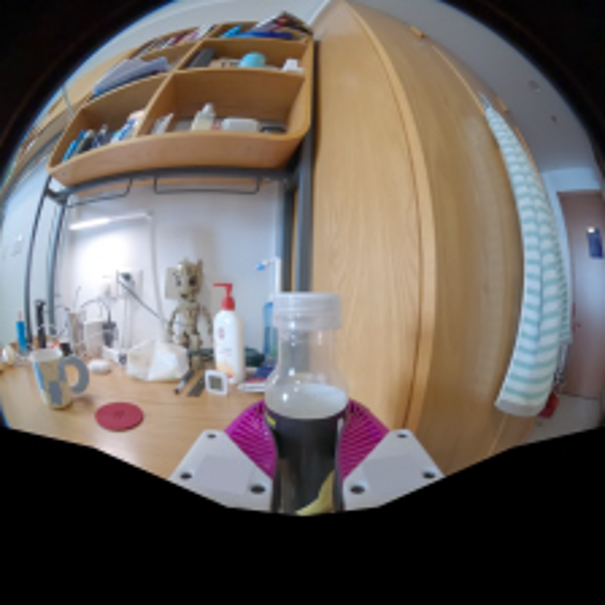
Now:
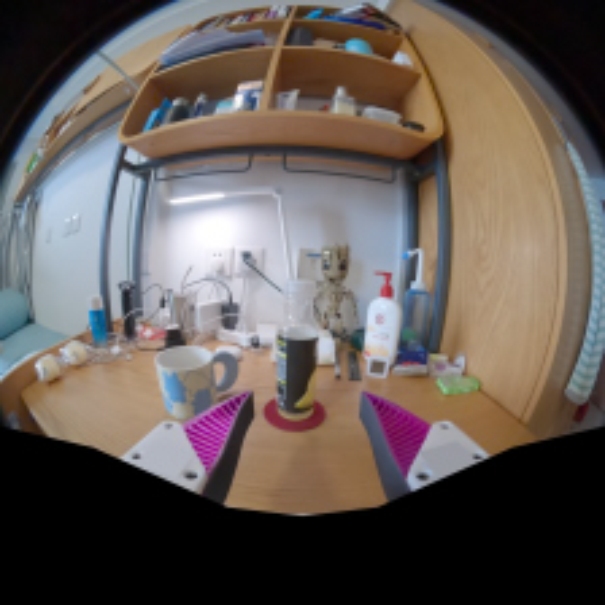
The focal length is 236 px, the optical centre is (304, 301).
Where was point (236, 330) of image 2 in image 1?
[112, 348]
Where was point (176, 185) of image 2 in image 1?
[82, 210]
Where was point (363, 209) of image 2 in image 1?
[234, 224]
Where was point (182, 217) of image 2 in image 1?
[83, 241]
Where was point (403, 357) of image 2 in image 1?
[253, 374]
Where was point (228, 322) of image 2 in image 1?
[107, 340]
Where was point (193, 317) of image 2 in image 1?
[81, 334]
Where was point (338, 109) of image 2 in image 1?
[196, 126]
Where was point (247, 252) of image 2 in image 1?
[126, 274]
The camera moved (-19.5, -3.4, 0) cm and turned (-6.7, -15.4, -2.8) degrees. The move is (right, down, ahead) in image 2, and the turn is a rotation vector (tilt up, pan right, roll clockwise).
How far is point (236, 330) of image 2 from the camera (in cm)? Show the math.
Match in image 1: (112, 348)
Lens distortion: too large to triangulate
Depth by eye ≈ 59.0 cm
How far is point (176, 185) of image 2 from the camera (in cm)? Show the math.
Match in image 1: (82, 210)
Lens distortion: too large to triangulate
Depth by eye ≈ 62.5 cm
